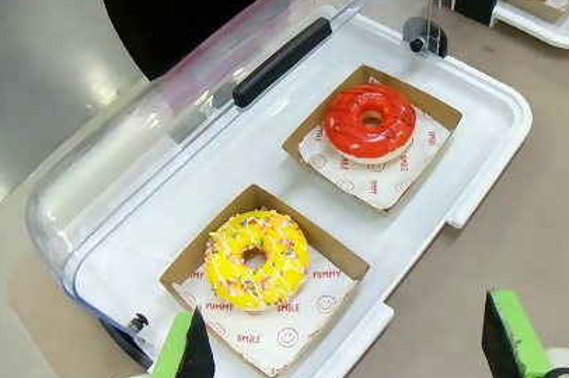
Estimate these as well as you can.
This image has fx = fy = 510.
> Which horizontal direction in the image must a gripper holding the yellow donut near (271, 233) go to deliver it to the red-iced donut near (370, 118), right or left?
A. left B. right
B.
> Is the red-iced donut near (370, 118) closer to the left or right edge of the photo?
A. right B. left
A.
